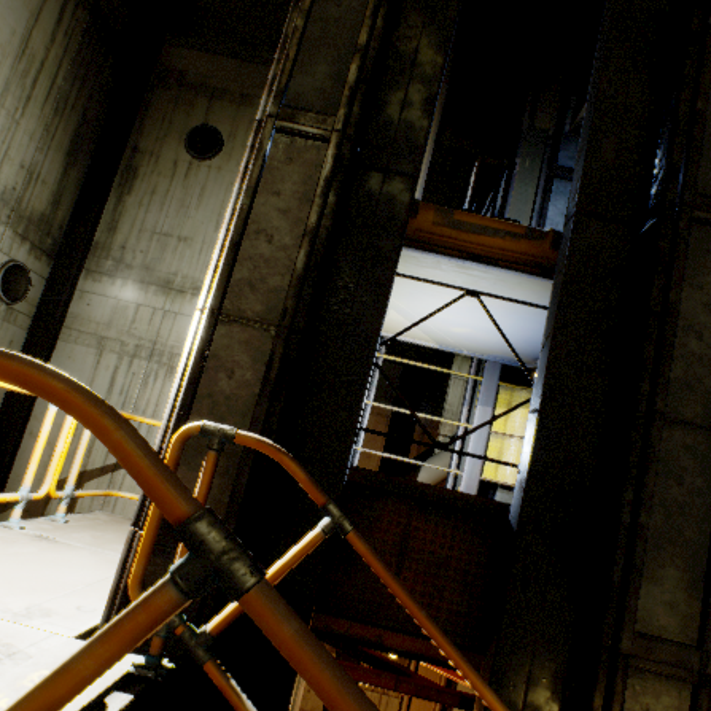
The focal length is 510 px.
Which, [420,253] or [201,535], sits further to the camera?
[420,253]

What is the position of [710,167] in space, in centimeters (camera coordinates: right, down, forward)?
(258, -135, 374)

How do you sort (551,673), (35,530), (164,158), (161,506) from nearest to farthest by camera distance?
(161,506) < (551,673) < (35,530) < (164,158)

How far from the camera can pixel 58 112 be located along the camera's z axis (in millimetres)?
10016

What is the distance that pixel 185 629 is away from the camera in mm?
2662

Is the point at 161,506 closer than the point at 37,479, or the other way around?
the point at 161,506

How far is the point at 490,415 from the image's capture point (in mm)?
6974

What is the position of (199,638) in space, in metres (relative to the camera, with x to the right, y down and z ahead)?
(-0.83, 1.52, 2.64)

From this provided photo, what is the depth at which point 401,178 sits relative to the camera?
411cm

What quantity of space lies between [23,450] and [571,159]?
1125cm

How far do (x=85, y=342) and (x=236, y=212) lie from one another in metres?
8.25

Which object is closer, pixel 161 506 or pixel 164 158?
pixel 161 506

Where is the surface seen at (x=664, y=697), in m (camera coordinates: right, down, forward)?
(1.87, 2.07, 2.91)

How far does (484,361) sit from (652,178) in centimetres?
368

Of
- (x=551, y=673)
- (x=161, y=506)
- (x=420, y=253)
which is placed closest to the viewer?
(x=161, y=506)

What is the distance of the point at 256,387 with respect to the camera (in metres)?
3.42

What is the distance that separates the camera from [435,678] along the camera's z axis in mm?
6468

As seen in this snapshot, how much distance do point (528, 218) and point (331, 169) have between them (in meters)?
5.22

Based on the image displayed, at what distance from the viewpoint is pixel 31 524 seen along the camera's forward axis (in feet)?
17.0

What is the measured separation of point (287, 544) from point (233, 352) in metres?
1.38

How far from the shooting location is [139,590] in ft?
8.91

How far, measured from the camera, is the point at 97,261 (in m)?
10.9

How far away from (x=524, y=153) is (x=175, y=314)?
7158 mm
